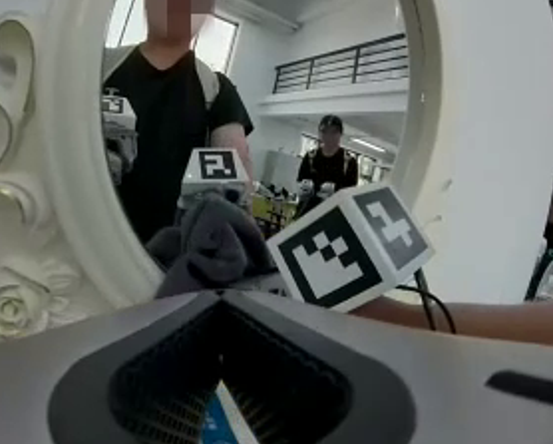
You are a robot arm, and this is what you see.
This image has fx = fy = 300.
Which is nearer to us in this shot, pixel (355, 231) or pixel (486, 2)? Format: JSON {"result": "pixel (355, 231)"}
Between pixel (88, 353) and pixel (486, 2), how far is it, in mm? Format: JSON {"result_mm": 792}
Can you tell how far pixel (38, 249) is from the camera, in mm? Format: JSON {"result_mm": 197}
